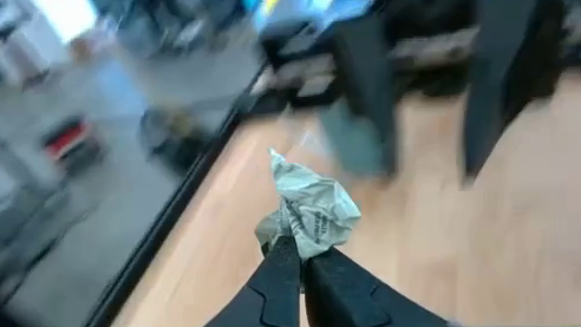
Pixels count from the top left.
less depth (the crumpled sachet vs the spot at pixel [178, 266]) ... The crumpled sachet.
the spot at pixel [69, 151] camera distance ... 3.08 meters.
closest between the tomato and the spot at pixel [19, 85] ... Not in the image.
